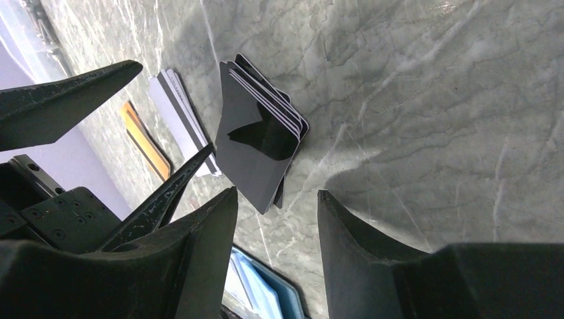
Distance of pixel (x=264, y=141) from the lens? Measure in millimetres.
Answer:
161 mm.
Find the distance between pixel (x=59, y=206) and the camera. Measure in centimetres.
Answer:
15.9 cm.
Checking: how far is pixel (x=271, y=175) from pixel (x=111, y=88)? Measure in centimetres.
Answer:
10.6 cm.
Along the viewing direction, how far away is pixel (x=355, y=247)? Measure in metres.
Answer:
0.073 m.
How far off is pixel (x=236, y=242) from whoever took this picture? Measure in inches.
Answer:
11.3 in.
